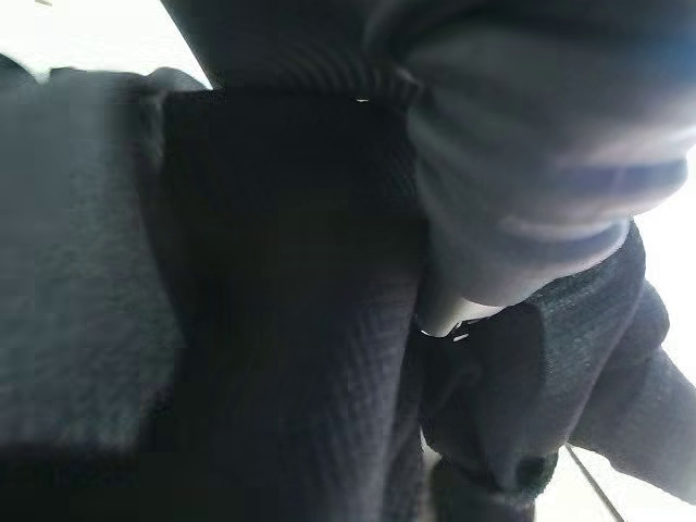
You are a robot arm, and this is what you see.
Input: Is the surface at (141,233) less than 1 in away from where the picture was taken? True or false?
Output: false
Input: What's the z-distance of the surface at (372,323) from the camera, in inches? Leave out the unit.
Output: 2.7
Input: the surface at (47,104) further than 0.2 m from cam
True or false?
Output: false
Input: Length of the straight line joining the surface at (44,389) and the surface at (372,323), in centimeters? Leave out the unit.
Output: 5.7
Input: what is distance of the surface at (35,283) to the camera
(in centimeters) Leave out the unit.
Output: 6.0
